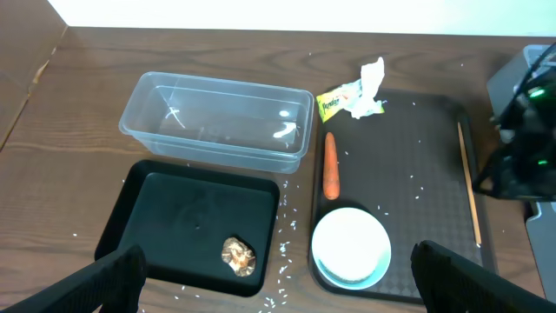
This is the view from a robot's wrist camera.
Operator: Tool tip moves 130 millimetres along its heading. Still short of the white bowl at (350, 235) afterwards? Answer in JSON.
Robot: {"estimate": true}
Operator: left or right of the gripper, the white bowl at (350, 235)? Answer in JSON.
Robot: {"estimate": "right"}
